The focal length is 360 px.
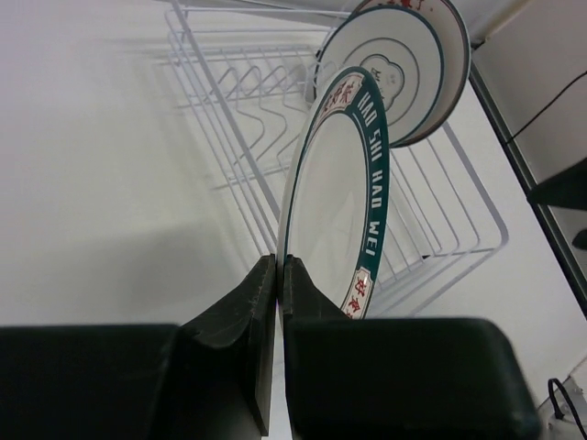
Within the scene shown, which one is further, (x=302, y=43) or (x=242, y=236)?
(x=302, y=43)

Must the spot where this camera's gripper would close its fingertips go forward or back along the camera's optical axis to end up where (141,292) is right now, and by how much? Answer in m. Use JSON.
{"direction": "forward", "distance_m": 0.187}

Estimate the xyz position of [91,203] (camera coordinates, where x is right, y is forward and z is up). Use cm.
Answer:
(-19.7, 34.2, 1.6)

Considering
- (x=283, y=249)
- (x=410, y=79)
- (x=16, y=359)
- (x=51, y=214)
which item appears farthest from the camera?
(x=410, y=79)

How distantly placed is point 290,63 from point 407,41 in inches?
7.05

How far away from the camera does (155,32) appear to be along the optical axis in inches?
17.61

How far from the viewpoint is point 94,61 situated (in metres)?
0.40

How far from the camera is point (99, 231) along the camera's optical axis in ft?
1.11

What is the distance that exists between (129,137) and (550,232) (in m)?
0.82

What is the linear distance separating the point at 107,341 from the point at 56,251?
0.34 m

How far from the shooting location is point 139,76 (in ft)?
1.36

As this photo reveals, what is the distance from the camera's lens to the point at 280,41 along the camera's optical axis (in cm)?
55.1

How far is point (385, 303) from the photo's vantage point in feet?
1.54

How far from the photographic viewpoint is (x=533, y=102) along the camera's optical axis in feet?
2.95

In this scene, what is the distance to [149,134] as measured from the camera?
397mm

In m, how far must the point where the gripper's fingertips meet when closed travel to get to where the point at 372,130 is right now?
0.14

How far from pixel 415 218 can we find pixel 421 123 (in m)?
0.17

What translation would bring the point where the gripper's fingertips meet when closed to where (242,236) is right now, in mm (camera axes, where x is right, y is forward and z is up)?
(-55, 258, 1)

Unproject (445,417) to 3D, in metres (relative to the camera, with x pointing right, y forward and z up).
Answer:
(0.012, 0.029, -0.016)

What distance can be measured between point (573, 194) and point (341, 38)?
34.3 centimetres

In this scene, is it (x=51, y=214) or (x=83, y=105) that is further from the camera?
(x=83, y=105)

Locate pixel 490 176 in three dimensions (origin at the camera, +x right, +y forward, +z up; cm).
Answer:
(38.2, 70.6, 8.7)

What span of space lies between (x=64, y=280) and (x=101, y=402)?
0.34 meters

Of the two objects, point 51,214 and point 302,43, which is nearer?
point 51,214

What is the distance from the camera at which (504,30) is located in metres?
0.92

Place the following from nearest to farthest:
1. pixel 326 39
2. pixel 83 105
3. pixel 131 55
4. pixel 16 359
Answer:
1. pixel 16 359
2. pixel 83 105
3. pixel 131 55
4. pixel 326 39

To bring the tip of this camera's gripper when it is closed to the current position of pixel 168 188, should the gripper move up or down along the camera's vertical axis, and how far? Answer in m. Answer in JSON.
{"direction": "up", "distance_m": 0.053}
